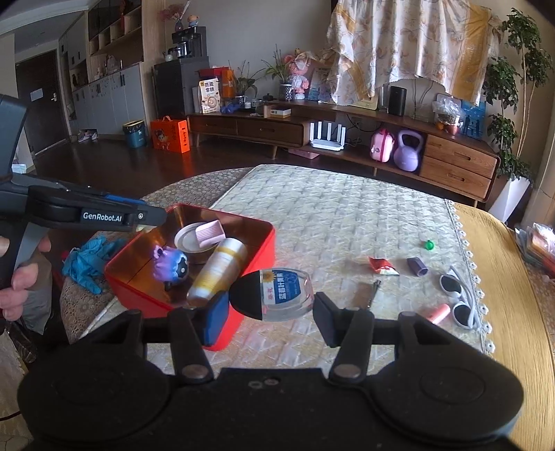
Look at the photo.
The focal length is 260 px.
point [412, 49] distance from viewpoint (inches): 45.7
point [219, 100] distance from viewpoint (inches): 82.7
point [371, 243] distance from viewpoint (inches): 16.8
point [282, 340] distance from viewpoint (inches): 11.3
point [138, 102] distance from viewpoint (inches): 92.6
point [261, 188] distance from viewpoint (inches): 22.7
